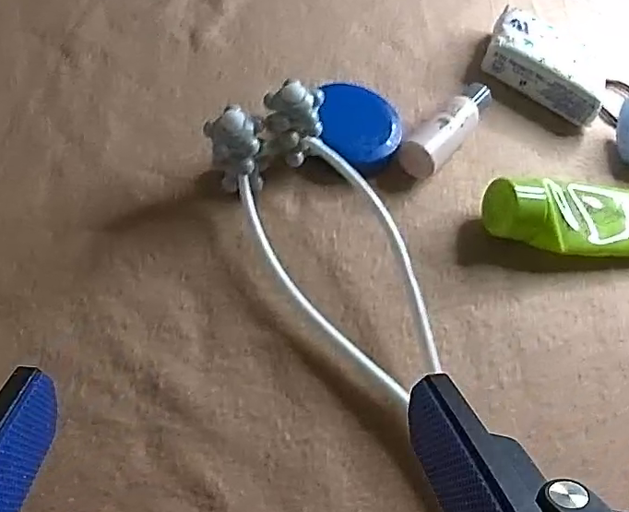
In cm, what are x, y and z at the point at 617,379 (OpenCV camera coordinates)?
(15.0, 6.1, 24.9)

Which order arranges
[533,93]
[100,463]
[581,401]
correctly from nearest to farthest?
[100,463], [581,401], [533,93]

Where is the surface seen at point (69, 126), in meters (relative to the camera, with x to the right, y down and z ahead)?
(-0.117, -0.062, 0.253)

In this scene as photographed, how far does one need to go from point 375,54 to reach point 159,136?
13.8 centimetres

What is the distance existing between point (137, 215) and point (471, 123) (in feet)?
0.57

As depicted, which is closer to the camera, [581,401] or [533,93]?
[581,401]

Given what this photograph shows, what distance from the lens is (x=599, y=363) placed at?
25.1 cm

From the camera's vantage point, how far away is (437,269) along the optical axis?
0.838 ft

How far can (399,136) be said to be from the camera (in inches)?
10.68

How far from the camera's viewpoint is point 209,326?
0.22 m

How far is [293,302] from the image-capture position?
0.734 ft

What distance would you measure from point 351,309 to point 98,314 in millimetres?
103

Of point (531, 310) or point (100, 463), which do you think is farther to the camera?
point (531, 310)

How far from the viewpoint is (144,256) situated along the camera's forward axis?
0.23 meters

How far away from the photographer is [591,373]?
247mm

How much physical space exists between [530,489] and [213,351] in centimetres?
15.7

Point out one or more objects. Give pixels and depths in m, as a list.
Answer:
- blue round lid [358,137]: 0.265 m
- white two-pronged massager [234,139]: 0.216 m
- patterned tissue pack [539,68]: 0.309 m
- green tube [585,220]: 0.269 m
- brown blanket [64,165]: 0.242 m
- small pink bottle [442,142]: 0.269 m

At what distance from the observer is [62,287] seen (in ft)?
0.71
